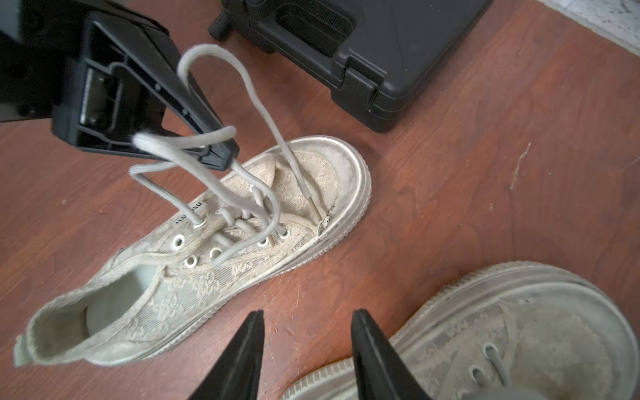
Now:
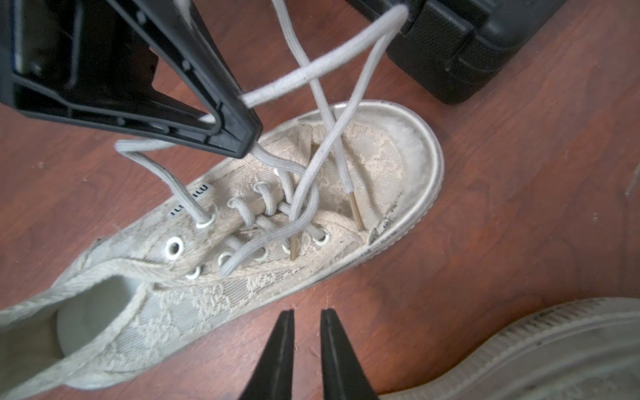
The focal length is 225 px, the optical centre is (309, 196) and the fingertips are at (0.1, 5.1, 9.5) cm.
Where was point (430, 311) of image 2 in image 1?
[378, 288]
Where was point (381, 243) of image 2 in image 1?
[327, 234]
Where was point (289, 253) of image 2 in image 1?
[262, 246]
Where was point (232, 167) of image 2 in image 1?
[219, 187]
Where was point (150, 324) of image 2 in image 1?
[162, 303]
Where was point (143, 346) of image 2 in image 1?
[157, 320]
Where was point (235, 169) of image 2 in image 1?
[222, 190]
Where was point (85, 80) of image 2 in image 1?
[120, 125]
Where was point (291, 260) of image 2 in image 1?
[263, 251]
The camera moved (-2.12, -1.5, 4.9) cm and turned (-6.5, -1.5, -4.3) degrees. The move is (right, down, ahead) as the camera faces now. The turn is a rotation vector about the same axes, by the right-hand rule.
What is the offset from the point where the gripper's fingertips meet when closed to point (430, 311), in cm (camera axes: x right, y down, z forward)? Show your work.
Same point in image 1: (378, 288)
Lens distortion: small
With the camera's turn undone = (378, 288) rotated by (6.5, 1.5, 4.3) degrees = (376, 265)
Disparity in x = 376 - 430 = -54 px
Pixels from centre = 376 - 309 = 67 px
Depth = (focal length · move right - pixels from centre · move ahead) / disparity = (225 · (-2.12) - 67 · 4.9) / (-54) = (-477 - 328.3) / (-54) = -805.3 / (-54) = 14.9 cm
Right of the camera ≈ 8.1 cm
Down from the camera ≈ 7.1 cm
Offset = (right, down, depth) - fingertips = (8.1, 7.1, 14.9) - (0.1, 5.1, 9.5) = (8.0, 2.0, 5.4) cm
Between the fingers? no
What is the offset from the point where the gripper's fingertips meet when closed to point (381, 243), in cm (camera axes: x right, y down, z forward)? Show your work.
Same point in image 1: (327, 234)
Lens distortion: small
With the camera's turn undone = (327, 234) rotated by (6.5, 1.5, 4.3) degrees = (331, 210)
Disparity in x = 331 - 381 = -50 px
Pixels from centre = 331 - 309 = 22 px
Depth = (focal length · move right - pixels from centre · move ahead) / disparity = (225 · (-2.12) - 22 · 4.9) / (-50) = (-477 - 107.8) / (-50) = -584.8 / (-50) = 11.7 cm
Right of the camera ≈ 3.7 cm
Down from the camera ≈ 2.3 cm
Offset = (right, down, depth) - fingertips = (3.7, 2.3, 11.7) - (0.1, 5.1, 9.5) = (3.6, -2.8, 2.2) cm
Between the fingers? no
